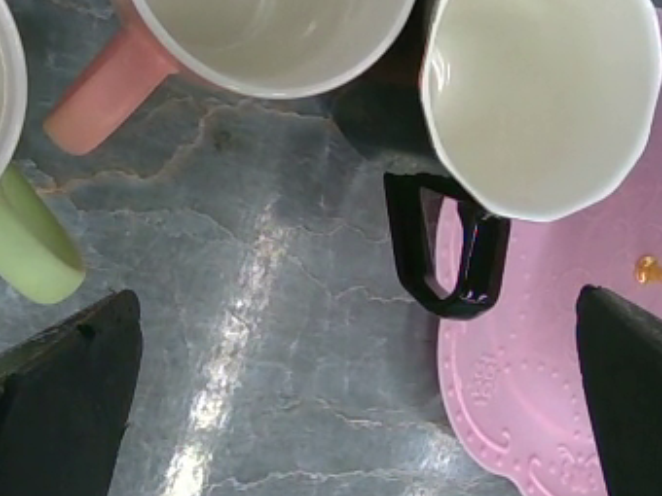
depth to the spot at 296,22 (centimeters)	26.7
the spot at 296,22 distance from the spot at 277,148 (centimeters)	5.6
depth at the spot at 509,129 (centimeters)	25.8
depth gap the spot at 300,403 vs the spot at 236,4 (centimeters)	4.8
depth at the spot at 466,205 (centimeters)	23.2
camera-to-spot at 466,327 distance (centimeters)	33.9
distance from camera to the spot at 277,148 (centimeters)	30.6
